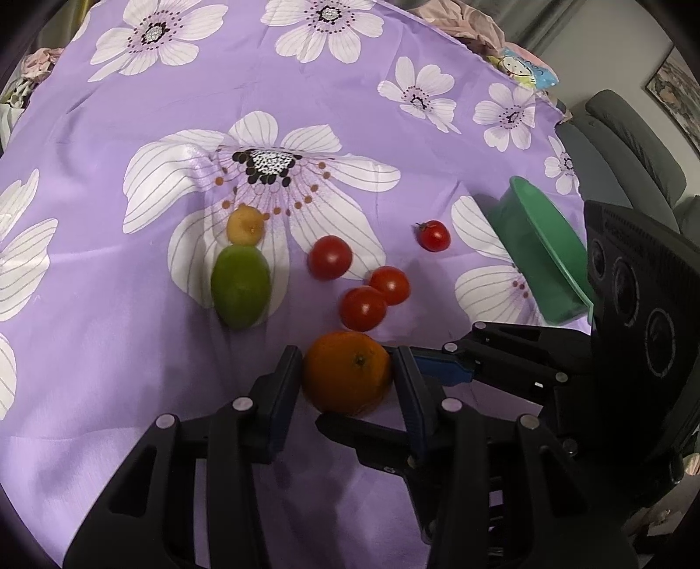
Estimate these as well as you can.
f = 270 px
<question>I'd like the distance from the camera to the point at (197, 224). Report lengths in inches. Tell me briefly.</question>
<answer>From where the picture was taken, the point at (197, 224) is about 5in away.</answer>
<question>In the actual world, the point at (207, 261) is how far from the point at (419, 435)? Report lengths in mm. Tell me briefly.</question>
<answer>Measured in 3D, the distance from the point at (207, 261) to the point at (419, 435) is 135mm.</answer>
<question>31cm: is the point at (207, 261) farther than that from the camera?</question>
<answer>Nope.</answer>
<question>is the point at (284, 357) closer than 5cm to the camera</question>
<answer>Nope.</answer>
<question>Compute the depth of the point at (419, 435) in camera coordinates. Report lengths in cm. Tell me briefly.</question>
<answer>The point at (419, 435) has a depth from the camera of 7cm.</answer>
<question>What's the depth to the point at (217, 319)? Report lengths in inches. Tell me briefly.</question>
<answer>Looking through the camera, the point at (217, 319) is about 5in away.</answer>
